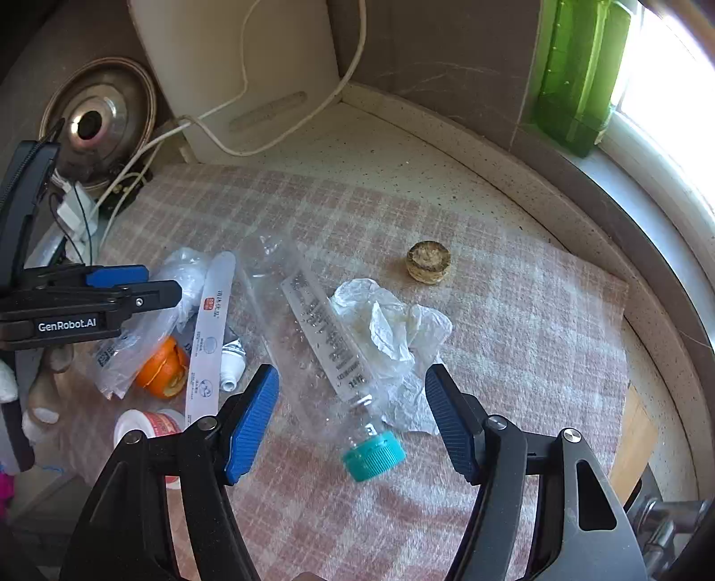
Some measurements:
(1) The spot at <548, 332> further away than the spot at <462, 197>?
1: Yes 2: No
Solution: 2: No
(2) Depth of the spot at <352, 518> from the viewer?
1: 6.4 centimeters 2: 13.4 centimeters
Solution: 2: 13.4 centimeters
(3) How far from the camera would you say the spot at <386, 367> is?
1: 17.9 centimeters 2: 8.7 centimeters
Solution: 1: 17.9 centimeters
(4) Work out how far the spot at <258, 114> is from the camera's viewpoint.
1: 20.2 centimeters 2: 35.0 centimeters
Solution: 2: 35.0 centimeters
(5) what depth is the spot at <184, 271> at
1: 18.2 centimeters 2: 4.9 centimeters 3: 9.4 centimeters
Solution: 1: 18.2 centimeters
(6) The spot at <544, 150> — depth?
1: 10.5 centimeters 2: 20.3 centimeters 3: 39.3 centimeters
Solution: 2: 20.3 centimeters
